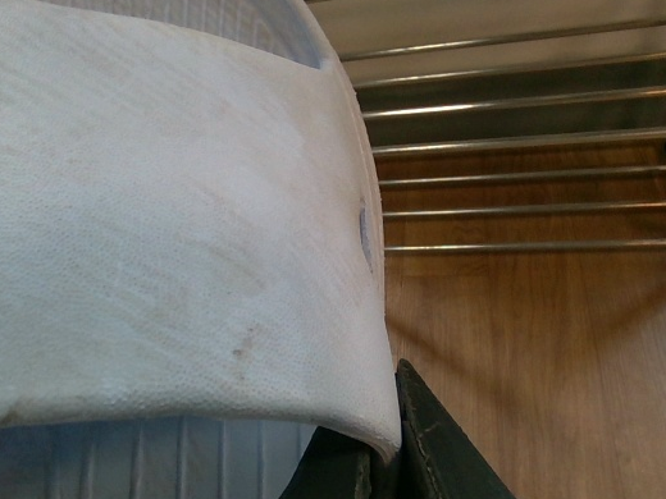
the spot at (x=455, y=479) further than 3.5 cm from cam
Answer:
yes
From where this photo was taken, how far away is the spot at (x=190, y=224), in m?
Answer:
about 0.065 m
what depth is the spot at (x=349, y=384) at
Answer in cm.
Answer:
about 7.0 cm
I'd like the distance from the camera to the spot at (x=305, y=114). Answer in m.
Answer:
about 0.091 m
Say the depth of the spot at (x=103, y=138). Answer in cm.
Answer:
about 6.8 cm
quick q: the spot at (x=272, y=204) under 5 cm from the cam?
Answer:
no
